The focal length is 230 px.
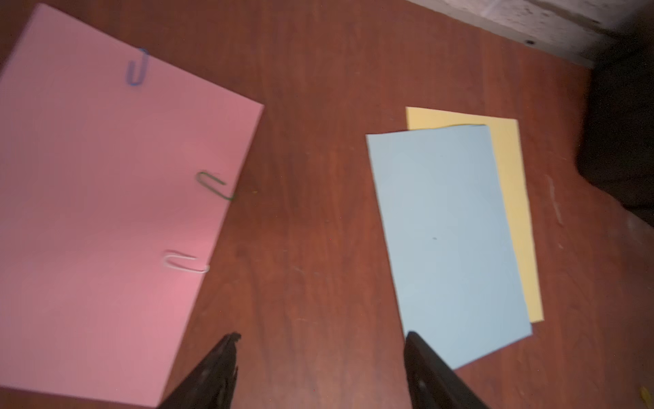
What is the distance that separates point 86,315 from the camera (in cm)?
14.9

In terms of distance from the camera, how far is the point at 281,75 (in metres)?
0.201

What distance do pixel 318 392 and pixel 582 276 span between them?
324 mm

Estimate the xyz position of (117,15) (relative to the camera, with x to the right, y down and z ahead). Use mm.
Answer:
(-154, -138, 173)

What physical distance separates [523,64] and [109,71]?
0.426m

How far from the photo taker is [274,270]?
0.181m

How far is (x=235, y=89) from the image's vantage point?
18.9 cm

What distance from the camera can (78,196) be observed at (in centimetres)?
15.5

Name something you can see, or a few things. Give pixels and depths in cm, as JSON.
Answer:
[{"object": "blue clip", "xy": [138, 68], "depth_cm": 17.3}, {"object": "white clip", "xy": [185, 263], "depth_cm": 16.7}, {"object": "pink sheet", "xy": [106, 212], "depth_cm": 15.8}, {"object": "green clip", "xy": [214, 185], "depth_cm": 17.7}, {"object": "yellow sheet", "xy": [517, 198], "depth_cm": 25.4}, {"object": "light blue sheet", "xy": [450, 241], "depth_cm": 22.5}]

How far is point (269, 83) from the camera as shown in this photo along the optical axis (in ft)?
0.648

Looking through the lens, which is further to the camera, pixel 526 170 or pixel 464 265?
pixel 526 170

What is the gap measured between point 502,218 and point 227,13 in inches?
12.70

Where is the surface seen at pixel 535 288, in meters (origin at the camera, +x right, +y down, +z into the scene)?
(0.230, 0.078, 0.247)

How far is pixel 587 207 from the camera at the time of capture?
282 millimetres

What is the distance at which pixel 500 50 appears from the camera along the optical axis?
0.276 meters

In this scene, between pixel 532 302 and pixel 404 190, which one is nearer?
pixel 404 190

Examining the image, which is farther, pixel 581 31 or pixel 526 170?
pixel 581 31

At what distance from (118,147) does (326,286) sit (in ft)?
0.597
